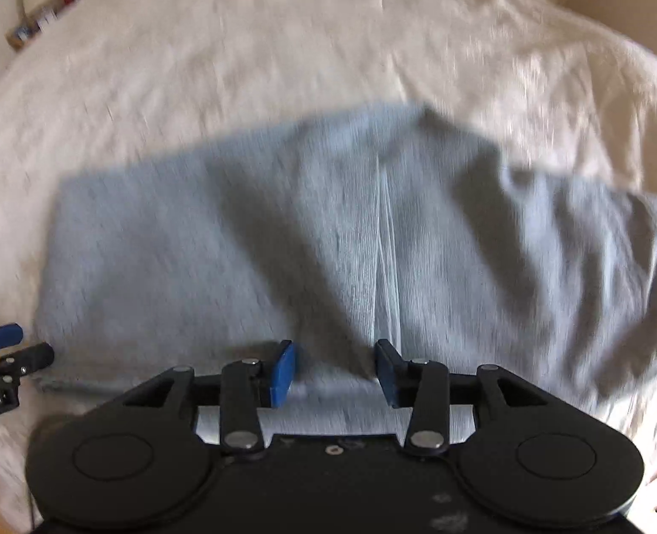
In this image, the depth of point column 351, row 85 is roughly 22.5 centimeters.
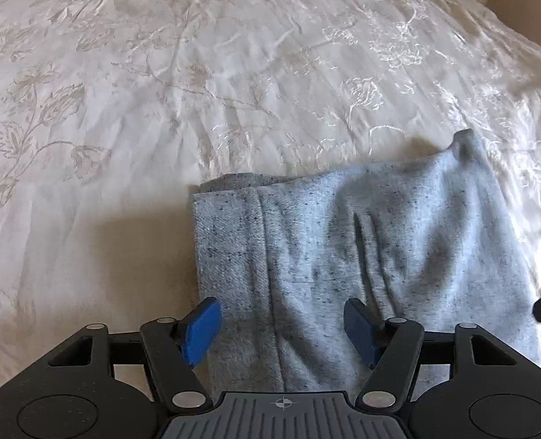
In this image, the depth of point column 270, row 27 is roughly 35.8 centimeters.
